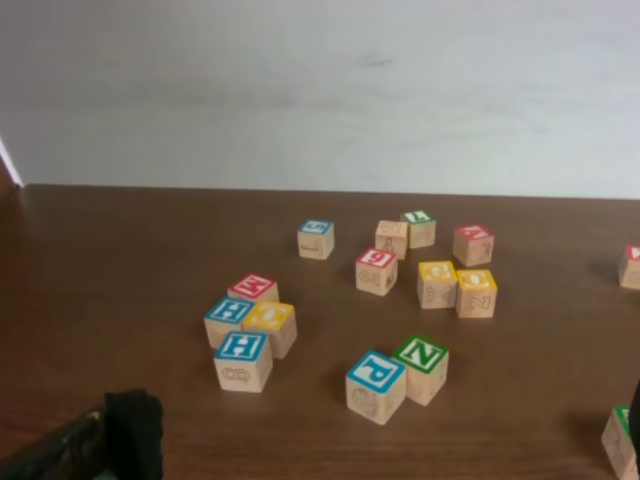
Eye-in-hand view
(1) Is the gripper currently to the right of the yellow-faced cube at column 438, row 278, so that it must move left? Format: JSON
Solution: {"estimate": false}
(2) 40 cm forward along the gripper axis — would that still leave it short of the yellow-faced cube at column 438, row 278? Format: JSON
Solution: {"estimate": false}
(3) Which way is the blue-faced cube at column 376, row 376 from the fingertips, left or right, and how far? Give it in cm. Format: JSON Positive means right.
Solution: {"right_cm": -0.3}
